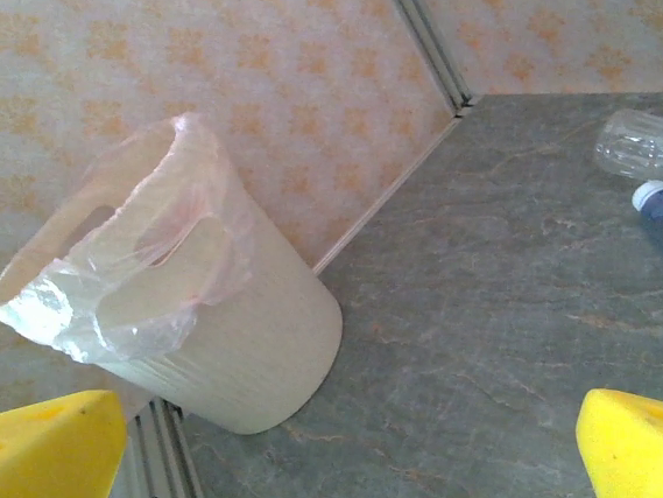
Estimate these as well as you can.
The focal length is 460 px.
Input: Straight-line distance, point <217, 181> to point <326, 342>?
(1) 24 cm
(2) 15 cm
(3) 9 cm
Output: (1)
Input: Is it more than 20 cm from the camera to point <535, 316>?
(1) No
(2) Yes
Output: (2)
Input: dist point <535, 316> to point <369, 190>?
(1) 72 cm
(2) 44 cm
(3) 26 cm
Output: (2)
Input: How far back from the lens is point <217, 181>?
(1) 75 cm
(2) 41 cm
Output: (2)
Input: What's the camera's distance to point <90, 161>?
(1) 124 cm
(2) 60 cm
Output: (2)
